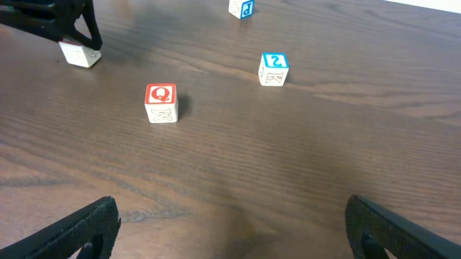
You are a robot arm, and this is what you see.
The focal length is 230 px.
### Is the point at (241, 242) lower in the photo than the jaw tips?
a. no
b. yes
b.

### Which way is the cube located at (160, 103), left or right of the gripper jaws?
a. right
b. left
b.

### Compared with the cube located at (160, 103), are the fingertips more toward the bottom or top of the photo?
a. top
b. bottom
b.

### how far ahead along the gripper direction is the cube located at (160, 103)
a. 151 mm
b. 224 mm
a.

